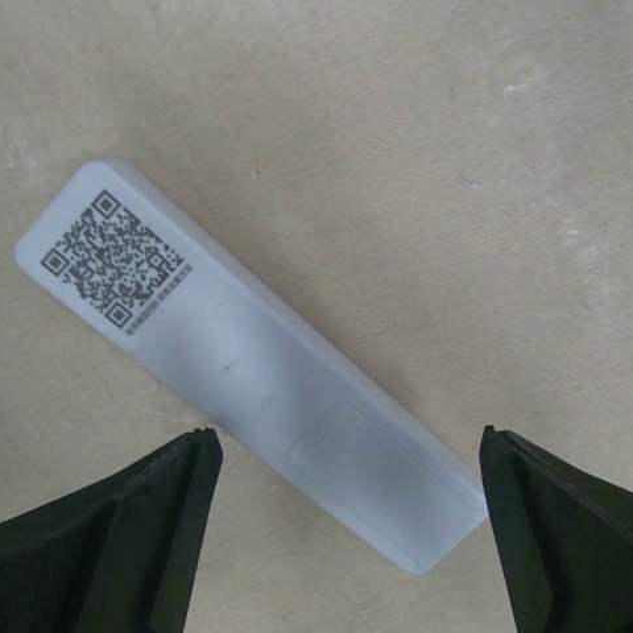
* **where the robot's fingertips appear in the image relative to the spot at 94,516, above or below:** above
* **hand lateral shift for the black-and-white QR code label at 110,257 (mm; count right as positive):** -59
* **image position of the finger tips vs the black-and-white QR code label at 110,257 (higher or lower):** lower
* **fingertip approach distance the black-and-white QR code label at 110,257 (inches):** 1.0
